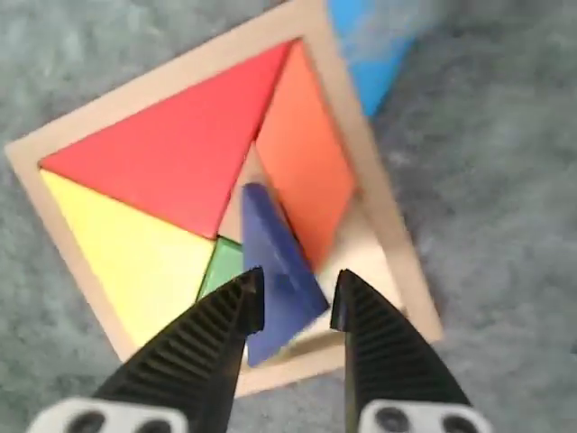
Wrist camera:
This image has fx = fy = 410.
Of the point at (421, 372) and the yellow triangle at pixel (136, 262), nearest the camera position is the point at (421, 372).
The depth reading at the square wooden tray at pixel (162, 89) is 0.14 meters.
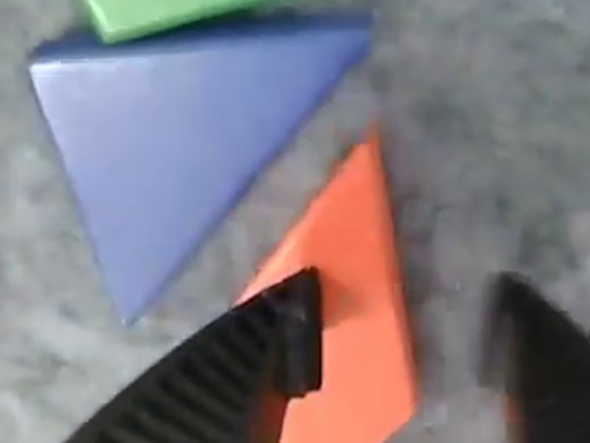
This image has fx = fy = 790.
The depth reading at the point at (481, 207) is 0.12 meters.
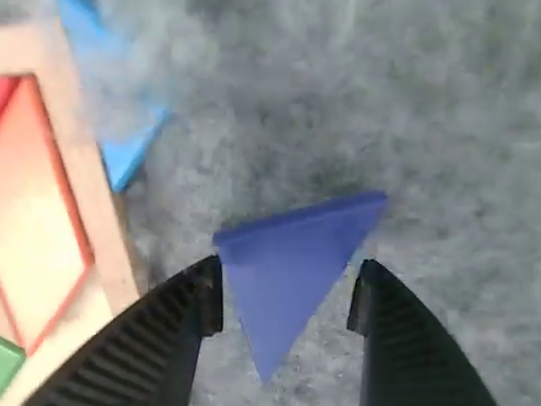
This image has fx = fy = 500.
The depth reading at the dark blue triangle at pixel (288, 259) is 0.13 meters.
